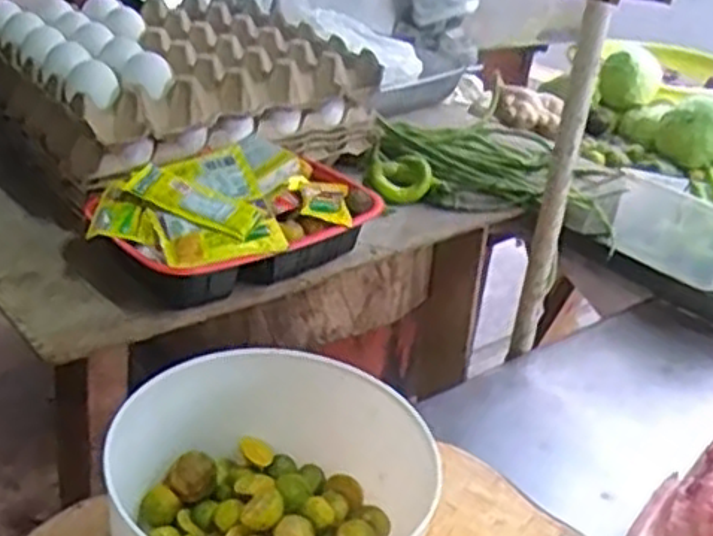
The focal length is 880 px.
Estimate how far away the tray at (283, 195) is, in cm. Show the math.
Edge pixels: (134, 272), (374, 193)
Physical size ≈ 19.4 cm
Size in pixels = √((374 − 134)² + (272 − 193)²) = 253 px
Distance from the camera = focal length × physical size / size in pixels = 880 × 19.4 / 253 = 67.5 cm
